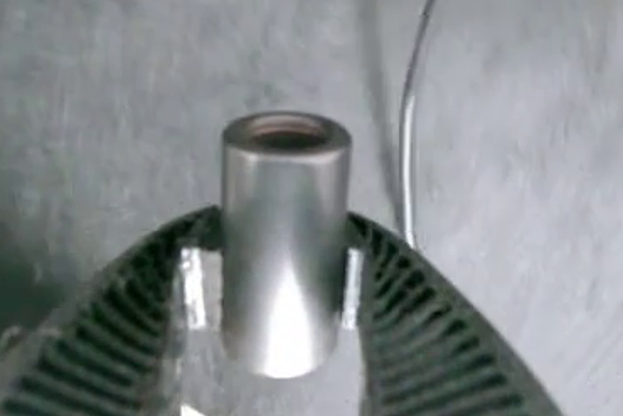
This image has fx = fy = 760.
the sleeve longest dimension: 0.040 meters
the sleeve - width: 0.018 meters
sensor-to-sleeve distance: 0.108 meters
